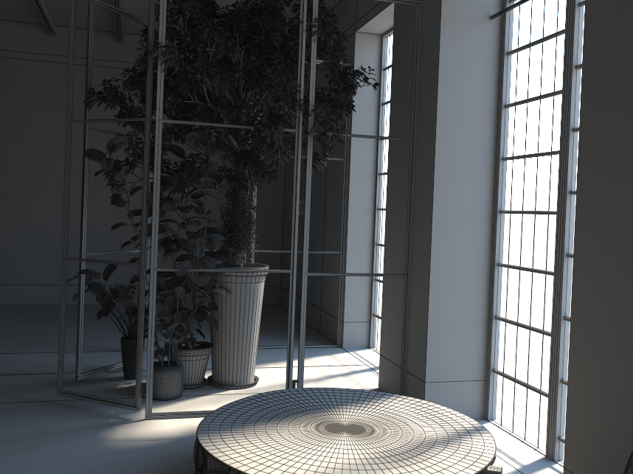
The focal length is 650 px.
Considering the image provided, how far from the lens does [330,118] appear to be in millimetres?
5103

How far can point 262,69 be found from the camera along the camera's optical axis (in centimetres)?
584

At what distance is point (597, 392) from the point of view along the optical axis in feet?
10.7

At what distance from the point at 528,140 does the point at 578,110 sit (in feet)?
1.89

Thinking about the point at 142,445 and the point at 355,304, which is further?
the point at 355,304

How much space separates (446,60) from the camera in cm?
507

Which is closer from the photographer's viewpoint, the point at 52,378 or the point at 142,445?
the point at 142,445

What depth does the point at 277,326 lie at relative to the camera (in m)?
9.15

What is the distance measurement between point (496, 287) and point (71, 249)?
7313 mm

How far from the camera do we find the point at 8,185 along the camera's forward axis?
9.99 metres

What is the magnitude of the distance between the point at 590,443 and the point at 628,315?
71 centimetres

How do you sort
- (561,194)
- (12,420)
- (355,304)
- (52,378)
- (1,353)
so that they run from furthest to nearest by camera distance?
(355,304)
(1,353)
(52,378)
(12,420)
(561,194)

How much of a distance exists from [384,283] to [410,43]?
7.06 feet

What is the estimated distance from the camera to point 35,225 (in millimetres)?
10126

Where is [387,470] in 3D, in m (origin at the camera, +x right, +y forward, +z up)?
(0.35, 3.22, -1.14)

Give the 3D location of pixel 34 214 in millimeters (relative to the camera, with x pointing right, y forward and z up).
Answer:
(-4353, 10113, 354)

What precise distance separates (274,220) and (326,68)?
5.82 meters

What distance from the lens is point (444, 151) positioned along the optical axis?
5101 mm

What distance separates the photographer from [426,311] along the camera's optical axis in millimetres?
5168

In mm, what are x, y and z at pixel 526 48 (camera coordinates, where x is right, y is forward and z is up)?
(1587, 4904, 1428)

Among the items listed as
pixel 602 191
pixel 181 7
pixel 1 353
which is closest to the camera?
pixel 602 191

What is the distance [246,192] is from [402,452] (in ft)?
8.39
